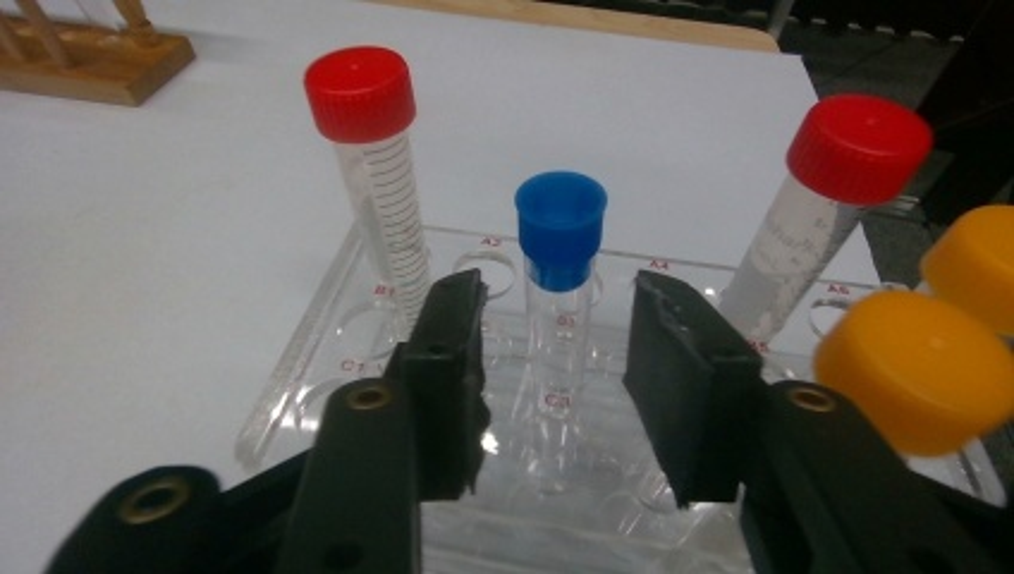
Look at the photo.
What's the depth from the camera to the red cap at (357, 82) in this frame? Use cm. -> I'd say 9.9 centimetres.
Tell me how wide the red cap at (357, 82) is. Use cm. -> roughly 1.9 centimetres
